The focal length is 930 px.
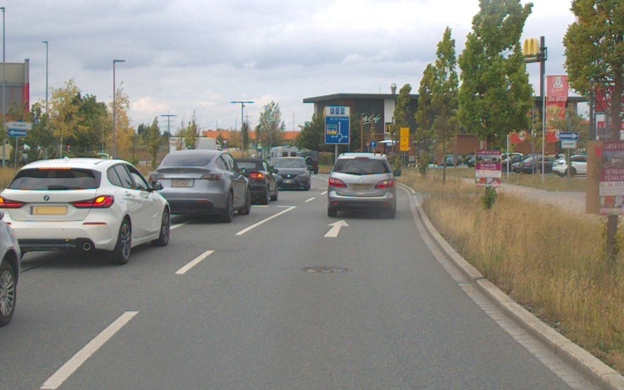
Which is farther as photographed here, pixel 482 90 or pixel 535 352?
pixel 482 90

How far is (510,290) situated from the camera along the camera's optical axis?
10.3 meters

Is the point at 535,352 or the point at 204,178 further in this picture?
the point at 204,178

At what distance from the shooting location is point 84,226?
12.1m

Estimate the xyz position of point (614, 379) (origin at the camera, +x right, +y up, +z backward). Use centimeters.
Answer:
(202, -118, -624)

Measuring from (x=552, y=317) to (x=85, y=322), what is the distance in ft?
14.1

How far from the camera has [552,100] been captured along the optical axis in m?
57.2

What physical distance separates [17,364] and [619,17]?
757 cm

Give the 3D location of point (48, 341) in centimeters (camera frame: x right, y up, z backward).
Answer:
(-218, -115, -774)

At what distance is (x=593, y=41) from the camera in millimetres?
10886

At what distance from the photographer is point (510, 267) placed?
11.5 metres

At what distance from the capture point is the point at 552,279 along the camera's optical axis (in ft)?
32.8

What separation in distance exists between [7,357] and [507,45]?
55.0 feet

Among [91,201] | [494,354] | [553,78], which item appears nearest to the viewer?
[494,354]

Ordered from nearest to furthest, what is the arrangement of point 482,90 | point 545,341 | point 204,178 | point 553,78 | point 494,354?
1. point 494,354
2. point 545,341
3. point 204,178
4. point 482,90
5. point 553,78

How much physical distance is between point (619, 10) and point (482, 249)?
3705 mm

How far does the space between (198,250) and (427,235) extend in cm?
542

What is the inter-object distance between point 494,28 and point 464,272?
10.4 m

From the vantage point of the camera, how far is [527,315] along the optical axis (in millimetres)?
8694

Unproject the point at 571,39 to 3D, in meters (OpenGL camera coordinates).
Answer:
(3.21, 1.83, -11.37)

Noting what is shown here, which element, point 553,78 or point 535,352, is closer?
point 535,352

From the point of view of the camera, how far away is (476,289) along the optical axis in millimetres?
10887

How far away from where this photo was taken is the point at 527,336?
26.7 ft
